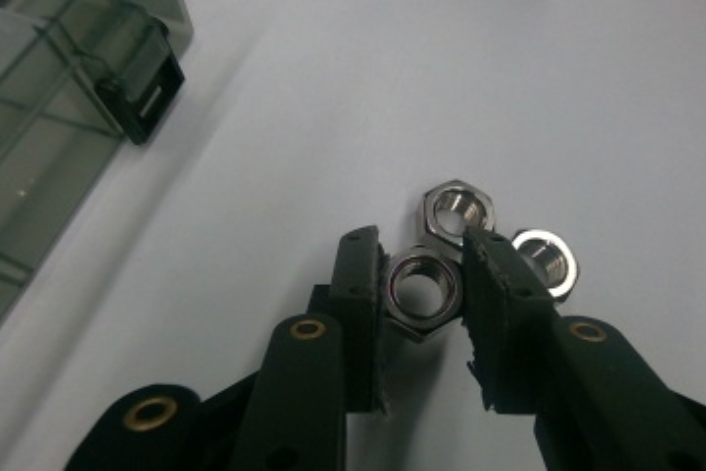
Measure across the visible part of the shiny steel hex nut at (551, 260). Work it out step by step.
Real size ~ 1.8 cm
Opposite edges: (528, 229), (572, 287)
Apparent size = sqrt((572 - 528)**2 + (287 - 229)**2) = 73 px
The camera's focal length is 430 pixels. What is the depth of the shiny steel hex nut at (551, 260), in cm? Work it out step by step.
Depth = focal length * real size / apparent size = 430 * 1.8 / 73 = 10.6 cm
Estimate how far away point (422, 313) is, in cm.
10.0
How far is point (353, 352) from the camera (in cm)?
7.1
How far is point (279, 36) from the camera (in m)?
0.157
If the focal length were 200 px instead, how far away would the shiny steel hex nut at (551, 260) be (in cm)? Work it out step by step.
Depth = focal length * real size / apparent size = 200 * 1.8 / 73 = 4.9 cm
